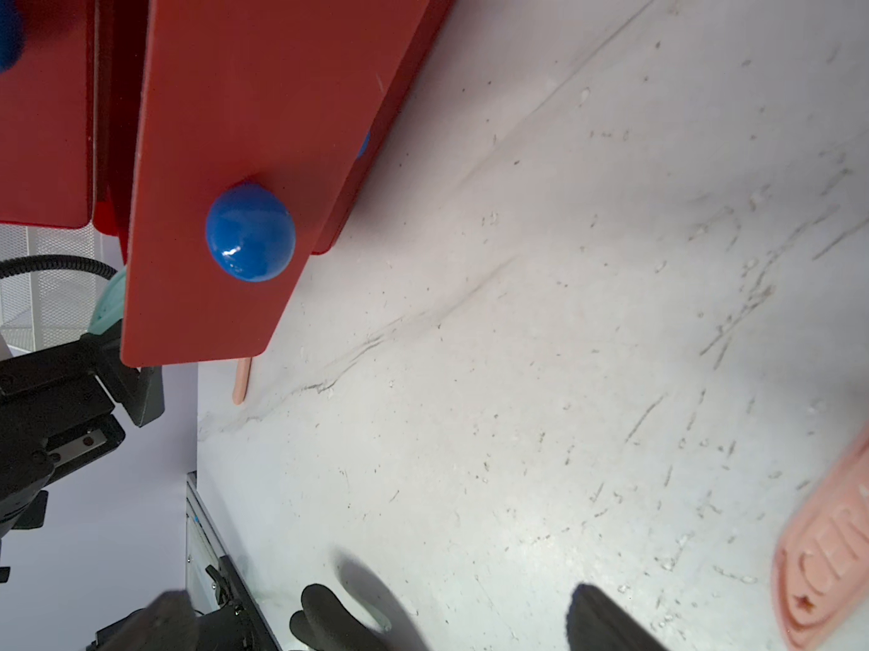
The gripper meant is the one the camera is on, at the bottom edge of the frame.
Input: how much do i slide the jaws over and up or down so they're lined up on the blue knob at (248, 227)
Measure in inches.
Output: 1.8 inches to the left, 2.5 inches up
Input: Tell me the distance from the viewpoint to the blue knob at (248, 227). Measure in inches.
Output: 5.9 inches
